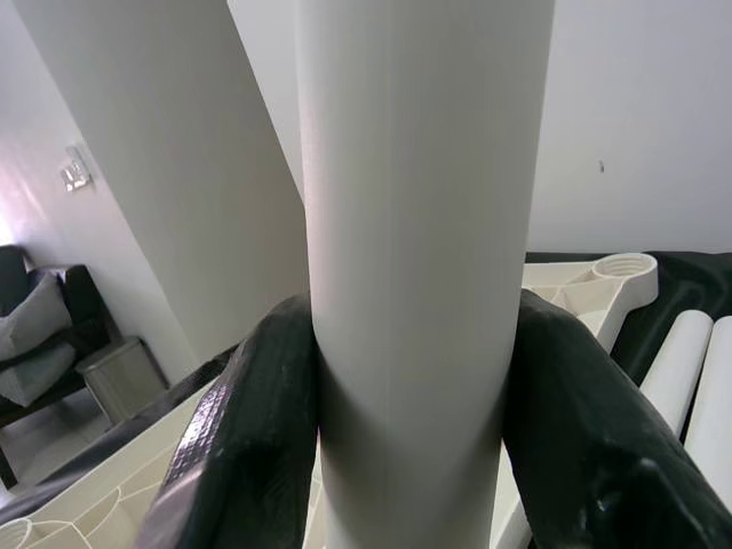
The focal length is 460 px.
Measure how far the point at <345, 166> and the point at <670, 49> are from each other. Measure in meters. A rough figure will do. 0.49 m
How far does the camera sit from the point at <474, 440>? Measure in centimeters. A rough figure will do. 7 cm
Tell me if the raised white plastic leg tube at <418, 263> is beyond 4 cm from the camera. yes
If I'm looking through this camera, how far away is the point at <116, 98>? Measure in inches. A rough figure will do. 37 in
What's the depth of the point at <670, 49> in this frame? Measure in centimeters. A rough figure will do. 42 cm
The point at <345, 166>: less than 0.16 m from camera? yes
